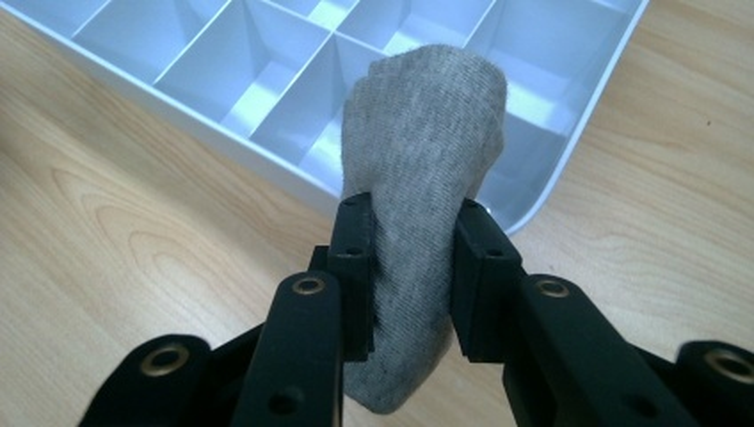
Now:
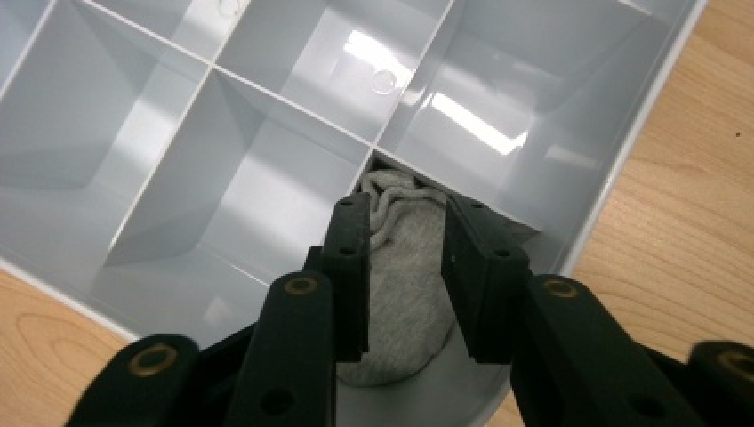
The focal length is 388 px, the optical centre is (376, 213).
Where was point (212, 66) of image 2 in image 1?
[333, 32]
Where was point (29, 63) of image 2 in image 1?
[209, 31]
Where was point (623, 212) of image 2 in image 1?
[625, 174]
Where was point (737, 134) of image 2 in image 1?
[708, 123]
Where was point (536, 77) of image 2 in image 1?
[549, 79]
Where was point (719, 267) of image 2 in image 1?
[709, 218]
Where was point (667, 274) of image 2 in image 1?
[667, 222]
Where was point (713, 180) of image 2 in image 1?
[695, 154]
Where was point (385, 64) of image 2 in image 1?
hidden
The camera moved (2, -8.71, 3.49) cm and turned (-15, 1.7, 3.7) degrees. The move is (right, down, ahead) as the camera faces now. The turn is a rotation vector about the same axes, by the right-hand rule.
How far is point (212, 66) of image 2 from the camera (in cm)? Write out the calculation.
Same point in image 1: (333, 32)
Lens distortion: small
Corrected for the turn = (333, 32) rotated by (15, -1.7, -3.7) degrees = (295, -109)
Shift in y = -109 - 66 = -175 px
Pixels from centre = -109 - 213 = -322 px
Depth = (focal length * move down - pixels from centre * move ahead) / shift = (388 * (-8.71) - (-322) * 3.49) / (-175) = (-3379.48 - (-1123.78)) / (-175) = -2255.7 / (-175) = 12.9 cm
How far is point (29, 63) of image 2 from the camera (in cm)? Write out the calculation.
Same point in image 1: (209, 31)
Lens distortion: small
Corrected for the turn = (209, 31) rotated by (15, -1.7, -3.7) degrees = (146, -103)
Shift in y = -103 - 63 = -166 px
Pixels from centre = -103 - 213 = -316 px
Depth = (focal length * move down - pixels from centre * move ahead) / shift = (388 * (-8.71) - (-316) * 3.49) / (-166) = (-3379.48 - (-1102.84)) / (-166) = -2276.64 / (-166) = 13.7 cm
